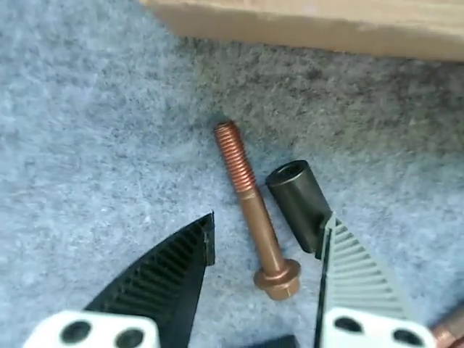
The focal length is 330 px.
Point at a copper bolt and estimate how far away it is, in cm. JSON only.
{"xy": [251, 207], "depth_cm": 12.2}
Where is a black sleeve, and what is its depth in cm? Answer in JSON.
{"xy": [295, 194], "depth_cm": 11.6}
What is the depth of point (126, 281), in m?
0.090
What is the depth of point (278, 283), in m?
0.126
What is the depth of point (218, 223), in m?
0.132
